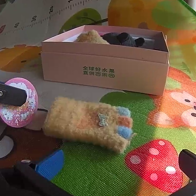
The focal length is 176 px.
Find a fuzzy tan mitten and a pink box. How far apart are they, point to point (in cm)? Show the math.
Fuzzy tan mitten: pixel (87, 123), depth ≈ 17.6 cm
Pink box: pixel (104, 67), depth ≈ 25.0 cm
Offset in the image plane ≈ 7.4 cm
Depth offset = 25.0 - 17.6 = 7.4 cm
Total distance = √(offset in the image plane² + depth offset²) = √(7.4² + 7.4²) = 10.5 cm
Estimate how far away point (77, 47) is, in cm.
24.1
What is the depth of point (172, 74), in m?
0.34
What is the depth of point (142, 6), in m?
0.46
